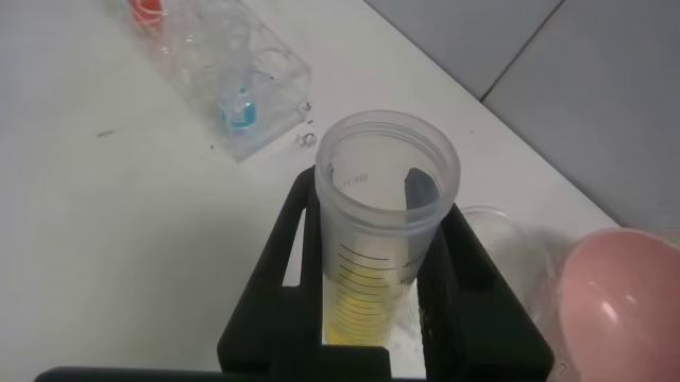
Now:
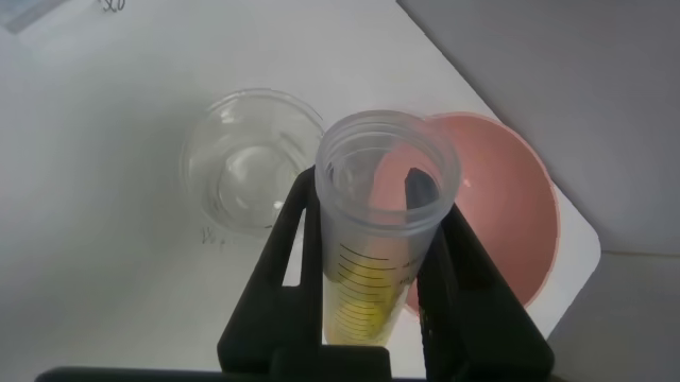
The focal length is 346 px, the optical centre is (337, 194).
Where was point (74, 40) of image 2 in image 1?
[279, 165]
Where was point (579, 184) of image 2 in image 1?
out of view
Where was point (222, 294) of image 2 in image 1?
out of view
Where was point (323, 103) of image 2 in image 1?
[471, 217]
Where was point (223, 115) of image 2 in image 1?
hidden
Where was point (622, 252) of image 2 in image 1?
out of view
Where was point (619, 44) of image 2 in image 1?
out of view
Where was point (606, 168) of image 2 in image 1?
out of view
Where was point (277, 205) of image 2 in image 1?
hidden
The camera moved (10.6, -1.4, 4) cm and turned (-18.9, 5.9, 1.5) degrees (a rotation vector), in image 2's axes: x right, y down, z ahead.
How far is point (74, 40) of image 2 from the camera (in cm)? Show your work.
Same point in image 1: (279, 165)
Lens distortion: small
Without the rotation = (279, 165) rotated by (18.9, -5.9, -1.5) degrees = (232, 42)
Shift in x = 232 - 74 = 158 px
Pixels from centre = 232 - 337 = -105 px
Depth = (focal length * move right - pixels from centre * move ahead) / shift = (346 * 10.6 - (-105) * 4) / 158 = (3667.6 - (-420)) / 158 = 4087.6 / 158 = 25.9 cm
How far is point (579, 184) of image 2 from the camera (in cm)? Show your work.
Same point in image 1: out of view, so can't triangulate
Estimated depth ≈ 32.2 cm
